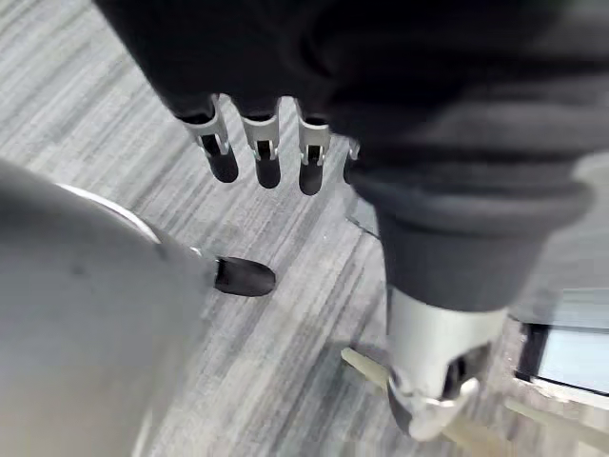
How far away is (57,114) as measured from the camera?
22.01 inches

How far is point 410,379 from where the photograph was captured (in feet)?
0.327

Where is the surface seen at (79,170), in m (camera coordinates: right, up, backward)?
(-0.437, 0.126, -0.549)

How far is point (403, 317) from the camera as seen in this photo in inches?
3.43

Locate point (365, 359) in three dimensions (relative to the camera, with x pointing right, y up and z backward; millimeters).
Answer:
(97, -213, -506)

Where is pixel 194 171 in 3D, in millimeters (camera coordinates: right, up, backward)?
(-238, 135, -593)

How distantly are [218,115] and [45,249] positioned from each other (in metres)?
0.091

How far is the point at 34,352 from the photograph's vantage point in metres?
0.112

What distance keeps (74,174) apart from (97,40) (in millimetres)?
298

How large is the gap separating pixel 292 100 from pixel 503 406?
820 millimetres

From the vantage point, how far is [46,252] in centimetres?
11.9

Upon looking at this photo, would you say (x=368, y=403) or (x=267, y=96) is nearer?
(x=267, y=96)

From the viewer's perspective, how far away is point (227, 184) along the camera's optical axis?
60.2 cm

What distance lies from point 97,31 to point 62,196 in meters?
0.700

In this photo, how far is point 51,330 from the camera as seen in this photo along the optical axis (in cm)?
11.8

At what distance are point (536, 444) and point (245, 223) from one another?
78.5cm

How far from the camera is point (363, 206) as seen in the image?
0.576 meters

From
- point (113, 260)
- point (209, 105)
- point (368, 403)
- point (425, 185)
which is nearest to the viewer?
point (425, 185)

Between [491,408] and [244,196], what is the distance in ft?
2.264

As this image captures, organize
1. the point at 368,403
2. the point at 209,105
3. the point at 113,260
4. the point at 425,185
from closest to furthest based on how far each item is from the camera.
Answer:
the point at 425,185
the point at 209,105
the point at 113,260
the point at 368,403

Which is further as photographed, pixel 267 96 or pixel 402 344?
pixel 402 344

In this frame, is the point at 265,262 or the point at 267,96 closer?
the point at 267,96

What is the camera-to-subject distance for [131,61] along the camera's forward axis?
610 mm
